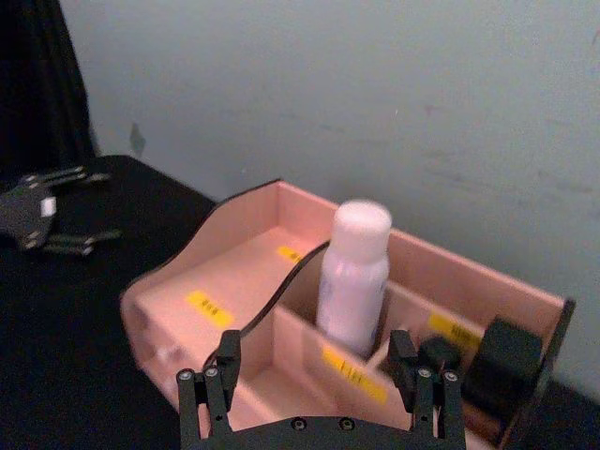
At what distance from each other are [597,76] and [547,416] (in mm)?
278

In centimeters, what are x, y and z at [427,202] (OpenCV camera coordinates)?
(13.6, -2.4, 38.7)

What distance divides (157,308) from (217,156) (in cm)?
35.7

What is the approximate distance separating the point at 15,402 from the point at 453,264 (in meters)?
0.383

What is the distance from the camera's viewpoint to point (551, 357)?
0.200m

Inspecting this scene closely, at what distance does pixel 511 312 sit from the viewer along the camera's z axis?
0.266 metres

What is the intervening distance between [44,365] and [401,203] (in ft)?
1.289

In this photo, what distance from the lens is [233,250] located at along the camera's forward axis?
37.3 centimetres

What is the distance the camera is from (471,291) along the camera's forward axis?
28.2cm

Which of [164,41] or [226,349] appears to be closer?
[226,349]

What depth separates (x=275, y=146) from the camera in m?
0.508

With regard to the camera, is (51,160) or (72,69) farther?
(51,160)

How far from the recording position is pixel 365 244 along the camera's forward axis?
21.9 cm

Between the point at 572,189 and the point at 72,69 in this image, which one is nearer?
the point at 572,189

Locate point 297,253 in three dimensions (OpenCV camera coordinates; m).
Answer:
(0.000, 0.029, 0.376)

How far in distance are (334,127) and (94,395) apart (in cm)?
36.2

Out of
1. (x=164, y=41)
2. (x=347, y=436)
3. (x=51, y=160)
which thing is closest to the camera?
(x=347, y=436)

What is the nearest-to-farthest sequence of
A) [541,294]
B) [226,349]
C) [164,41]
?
[226,349] → [541,294] → [164,41]

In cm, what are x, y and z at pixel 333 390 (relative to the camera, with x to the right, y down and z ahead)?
(2.5, 11.6, 25.8)

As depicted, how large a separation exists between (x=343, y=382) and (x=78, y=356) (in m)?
0.268

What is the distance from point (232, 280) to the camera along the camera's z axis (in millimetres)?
334

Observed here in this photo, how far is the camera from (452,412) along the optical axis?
0.394ft

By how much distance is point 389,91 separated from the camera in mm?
370
